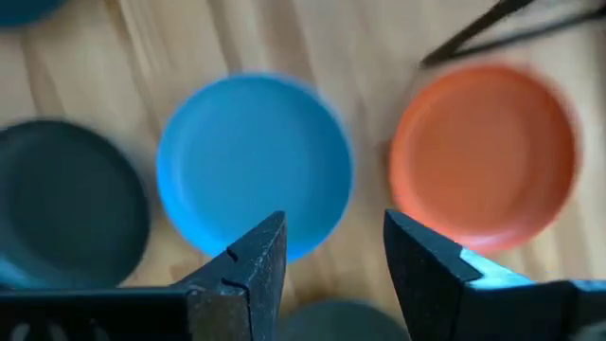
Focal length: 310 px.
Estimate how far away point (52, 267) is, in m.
0.341
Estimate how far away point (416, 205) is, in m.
0.331
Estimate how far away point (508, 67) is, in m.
0.303
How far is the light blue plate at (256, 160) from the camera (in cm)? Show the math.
True span ~ 19.9 cm
Opposite edges: (157, 160), (353, 172)
Apparent span = sqrt((353 - 157)**2 + (172 - 160)**2) = 196 px
Distance = focal length * true span / apparent span = 310 * 19.9 / 196 = 31.5 cm
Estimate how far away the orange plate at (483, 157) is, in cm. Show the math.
True span ~ 19.3 cm
Opposite edges: (404, 114), (567, 195)
Apparent span = sqrt((567 - 404)**2 + (195 - 114)**2) = 182 px
Distance = focal length * true span / apparent span = 310 * 19.3 / 182 = 32.9 cm
